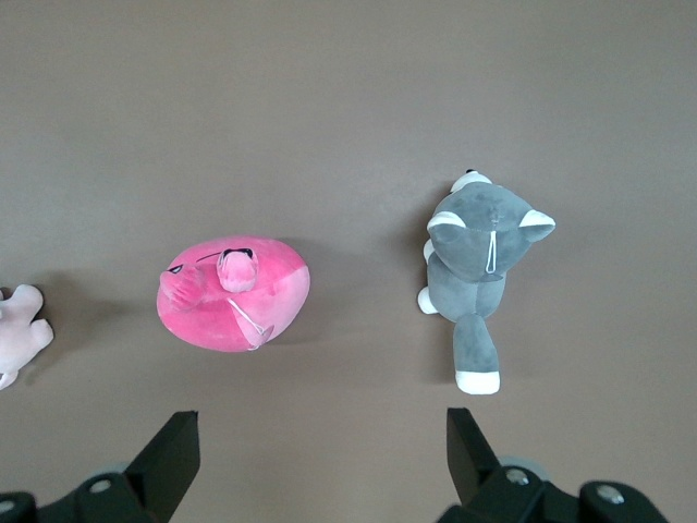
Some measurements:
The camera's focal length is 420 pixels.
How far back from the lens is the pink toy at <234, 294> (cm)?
45.8 centimeters or so.
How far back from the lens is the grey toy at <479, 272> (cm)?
47.6 centimeters or so.
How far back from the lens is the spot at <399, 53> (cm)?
58.9 centimeters or so.
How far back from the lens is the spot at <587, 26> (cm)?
58.5 centimeters or so.
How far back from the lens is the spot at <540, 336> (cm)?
61.4 centimeters or so.
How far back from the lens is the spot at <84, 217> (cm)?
60.7 centimeters or so.
